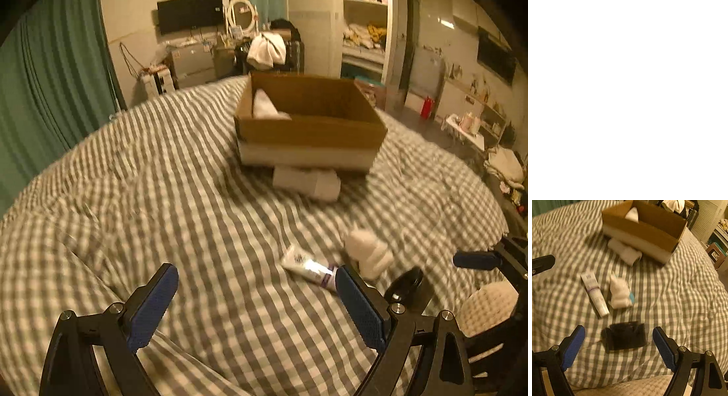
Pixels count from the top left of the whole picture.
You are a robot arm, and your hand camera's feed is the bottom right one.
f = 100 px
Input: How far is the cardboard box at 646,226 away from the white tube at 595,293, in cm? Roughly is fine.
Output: 19
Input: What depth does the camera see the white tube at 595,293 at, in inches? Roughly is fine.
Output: 8
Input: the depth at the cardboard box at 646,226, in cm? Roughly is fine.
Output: 18
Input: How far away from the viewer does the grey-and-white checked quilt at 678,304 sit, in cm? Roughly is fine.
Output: 22
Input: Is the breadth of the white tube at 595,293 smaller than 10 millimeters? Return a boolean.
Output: False
